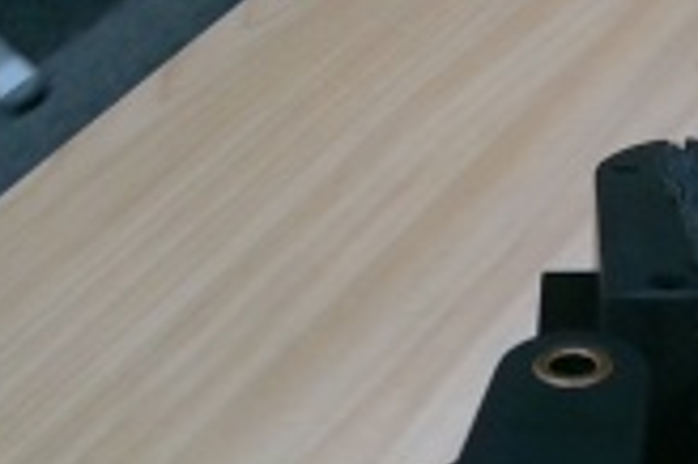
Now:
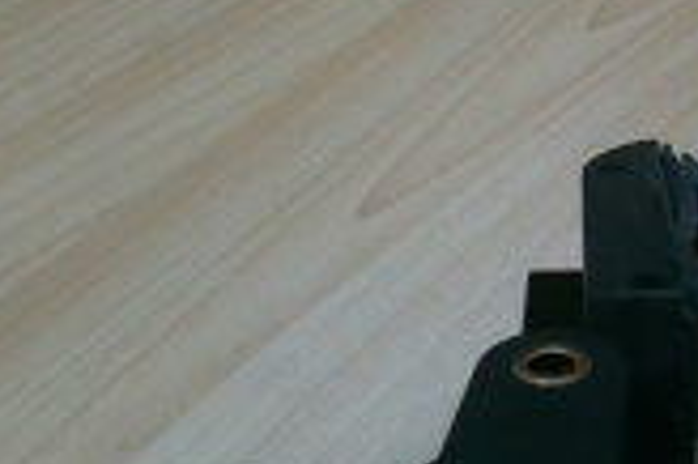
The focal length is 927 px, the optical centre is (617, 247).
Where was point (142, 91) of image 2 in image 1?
[536, 23]
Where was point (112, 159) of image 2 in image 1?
[530, 64]
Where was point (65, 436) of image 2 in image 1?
[552, 214]
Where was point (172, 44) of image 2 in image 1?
out of view
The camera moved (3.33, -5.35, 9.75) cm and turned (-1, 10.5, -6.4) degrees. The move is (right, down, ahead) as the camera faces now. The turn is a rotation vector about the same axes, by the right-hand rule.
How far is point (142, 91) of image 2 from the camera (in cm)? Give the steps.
Match in image 1: (536, 23)
Lens distortion: small
With the camera's turn undone = (536, 23) rotated by (1, -10.5, 6.4) degrees = (387, -19)
Shift in x = 387 − 142 = 245 px
Pixels from centre = 387 − 617 = -230 px
Depth = (focal length × move right − pixels from centre × move ahead) ÷ shift = (927 × 3.33 − (-230) × 9.75) ÷ 245 = (3086.91 − (-2242.5)) ÷ 245 = 5329.41 ÷ 245 = 21.8 cm
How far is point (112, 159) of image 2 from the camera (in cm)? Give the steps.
Match in image 1: (530, 64)
Lens distortion: small
With the camera's turn undone = (530, 64) rotated by (1, -10.5, 6.4) degrees = (376, 22)
Shift in x = 376 − 112 = 264 px
Pixels from centre = 376 − 617 = -241 px
Depth = (focal length × move right − pixels from centre × move ahead) ÷ shift = (927 × 3.33 − (-241) × 9.75) ÷ 264 = (3086.91 − (-2349.75)) ÷ 264 = 5436.66 ÷ 264 = 20.6 cm
